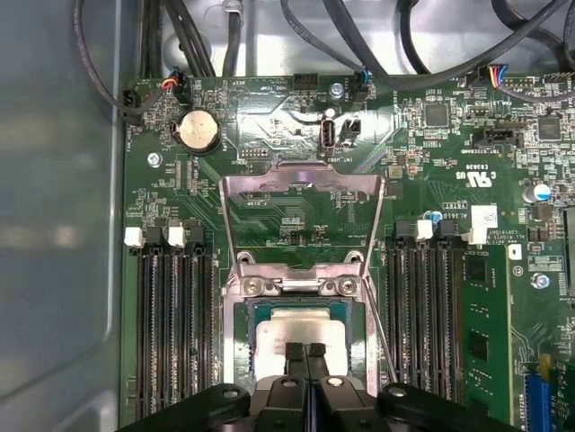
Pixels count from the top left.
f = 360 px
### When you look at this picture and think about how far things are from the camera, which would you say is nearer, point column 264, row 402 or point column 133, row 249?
The nearer one is point column 264, row 402.

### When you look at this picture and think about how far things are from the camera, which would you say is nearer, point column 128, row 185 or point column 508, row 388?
The nearer one is point column 508, row 388.

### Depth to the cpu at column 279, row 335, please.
Maybe 16.5 centimetres.

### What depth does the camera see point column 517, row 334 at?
The camera is 17.5 centimetres from point column 517, row 334.

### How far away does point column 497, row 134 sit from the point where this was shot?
17.4 centimetres or so.

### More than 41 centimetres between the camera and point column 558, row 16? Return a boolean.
false

